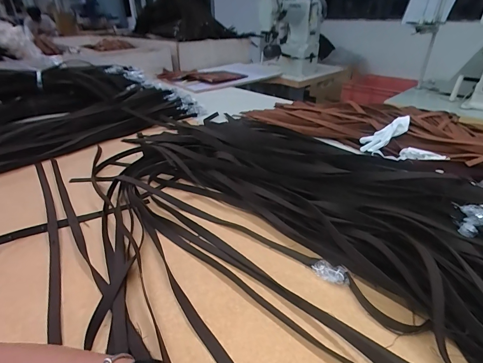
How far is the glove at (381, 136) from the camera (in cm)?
82.4
